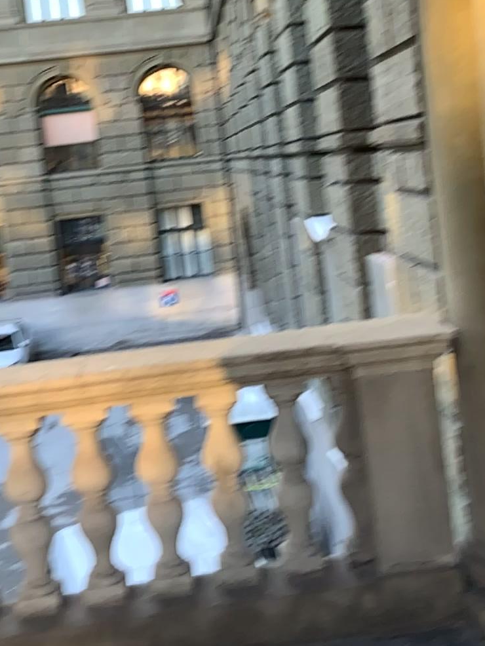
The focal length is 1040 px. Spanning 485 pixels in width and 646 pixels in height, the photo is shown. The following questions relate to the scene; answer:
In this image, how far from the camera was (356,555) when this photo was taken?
12.0ft

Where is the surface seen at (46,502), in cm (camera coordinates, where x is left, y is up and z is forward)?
(66, -60, 362)

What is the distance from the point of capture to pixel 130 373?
3495 millimetres

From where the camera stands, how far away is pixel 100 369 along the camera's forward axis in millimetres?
3532

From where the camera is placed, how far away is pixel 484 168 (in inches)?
121

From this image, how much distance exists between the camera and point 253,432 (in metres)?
3.62

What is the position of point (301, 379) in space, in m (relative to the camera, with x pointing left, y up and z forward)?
(-0.20, -0.19, 3.55)

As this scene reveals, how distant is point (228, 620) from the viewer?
11.9 feet

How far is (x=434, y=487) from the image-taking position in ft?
11.9

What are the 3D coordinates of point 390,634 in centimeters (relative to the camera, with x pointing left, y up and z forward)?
(-49, -101, 357)

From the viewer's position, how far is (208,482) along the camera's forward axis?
3620 mm

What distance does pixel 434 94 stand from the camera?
3.46 meters
